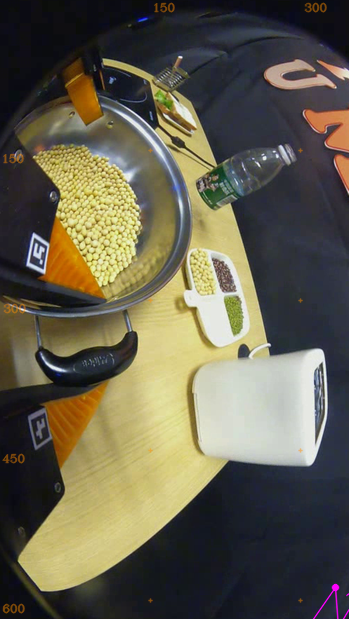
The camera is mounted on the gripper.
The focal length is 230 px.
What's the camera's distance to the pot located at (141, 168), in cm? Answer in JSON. {"value_cm": 22}
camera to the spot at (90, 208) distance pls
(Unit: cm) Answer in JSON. {"value_cm": 19}
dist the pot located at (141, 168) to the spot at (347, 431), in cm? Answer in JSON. {"value_cm": 73}
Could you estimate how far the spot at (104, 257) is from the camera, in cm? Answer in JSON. {"value_cm": 19}
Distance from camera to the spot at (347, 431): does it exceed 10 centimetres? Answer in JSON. {"value": true}
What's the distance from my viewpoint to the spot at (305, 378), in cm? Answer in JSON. {"value_cm": 15}
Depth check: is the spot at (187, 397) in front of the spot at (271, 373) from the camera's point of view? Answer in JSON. {"value": false}
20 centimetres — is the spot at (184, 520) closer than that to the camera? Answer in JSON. {"value": false}
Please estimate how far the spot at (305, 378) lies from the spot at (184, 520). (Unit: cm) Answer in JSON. {"value_cm": 59}
